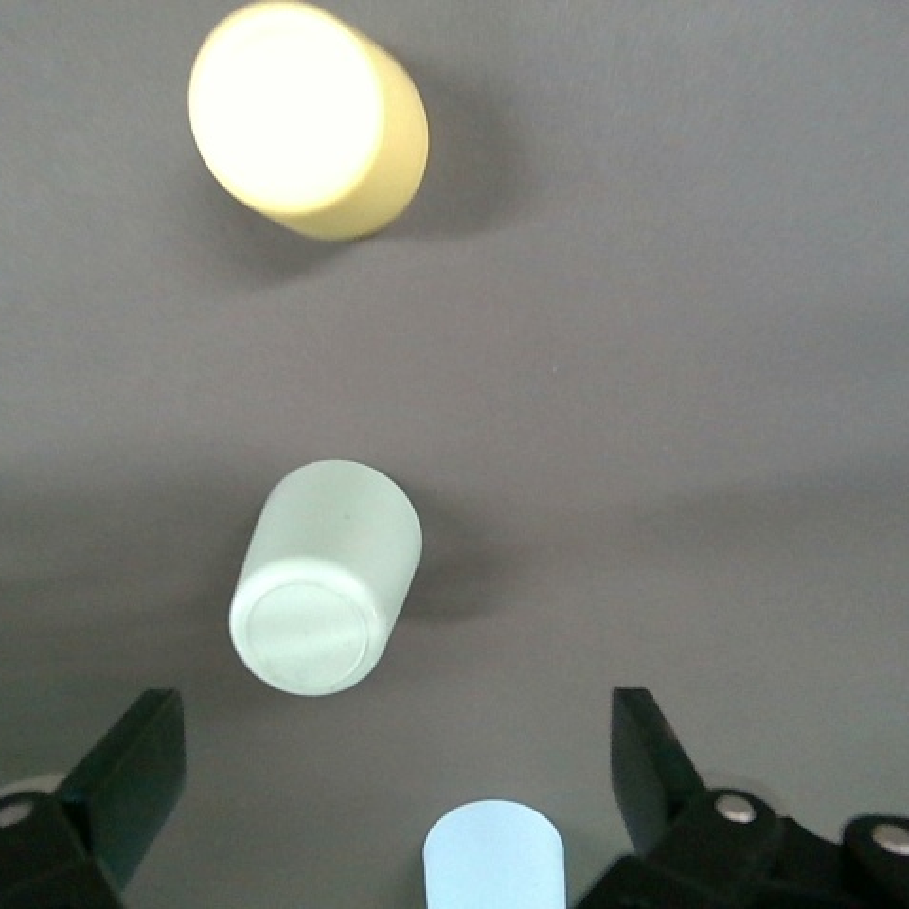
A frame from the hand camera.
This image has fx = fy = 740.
To fit around the grey-green cup, the fingers should spread 6.1 cm.
